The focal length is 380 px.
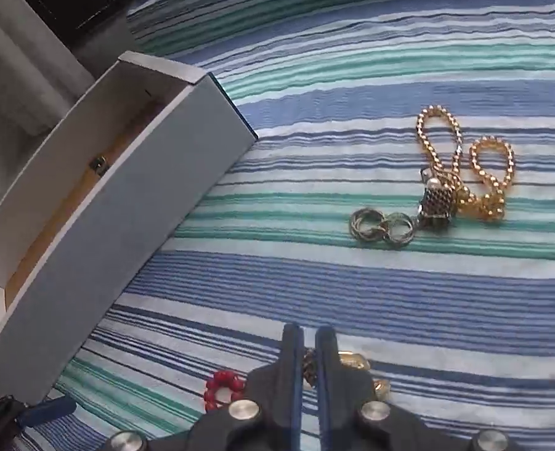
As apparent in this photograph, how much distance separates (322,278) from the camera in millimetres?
290

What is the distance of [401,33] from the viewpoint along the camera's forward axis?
0.41 meters

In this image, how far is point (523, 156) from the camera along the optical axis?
25.5 cm

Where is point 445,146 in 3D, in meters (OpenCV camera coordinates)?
(0.142, -0.068, 0.295)

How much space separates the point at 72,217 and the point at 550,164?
42.0 centimetres

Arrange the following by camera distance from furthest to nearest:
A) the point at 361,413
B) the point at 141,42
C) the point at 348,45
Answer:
the point at 141,42
the point at 348,45
the point at 361,413

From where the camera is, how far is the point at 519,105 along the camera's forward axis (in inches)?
10.99

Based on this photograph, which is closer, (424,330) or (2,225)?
(424,330)

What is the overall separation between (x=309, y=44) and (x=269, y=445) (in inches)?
19.93

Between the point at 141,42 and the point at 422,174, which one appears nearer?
the point at 422,174

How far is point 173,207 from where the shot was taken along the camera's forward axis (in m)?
0.38

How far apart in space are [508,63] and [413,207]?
0.20m

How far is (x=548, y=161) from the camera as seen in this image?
0.24 metres

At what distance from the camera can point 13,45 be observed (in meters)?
0.69

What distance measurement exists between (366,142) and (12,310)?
1.272ft

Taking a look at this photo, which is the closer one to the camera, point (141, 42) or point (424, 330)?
point (424, 330)

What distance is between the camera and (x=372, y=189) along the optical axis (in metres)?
0.31

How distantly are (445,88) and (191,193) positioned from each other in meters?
0.28

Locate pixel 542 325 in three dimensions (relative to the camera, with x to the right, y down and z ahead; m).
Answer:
(0.168, 0.064, 0.192)

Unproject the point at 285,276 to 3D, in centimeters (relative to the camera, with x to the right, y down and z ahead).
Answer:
(0.6, 4.2, 30.8)

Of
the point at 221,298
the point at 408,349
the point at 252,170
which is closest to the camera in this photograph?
the point at 408,349

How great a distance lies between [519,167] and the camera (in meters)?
0.25

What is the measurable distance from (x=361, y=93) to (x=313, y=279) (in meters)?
0.21
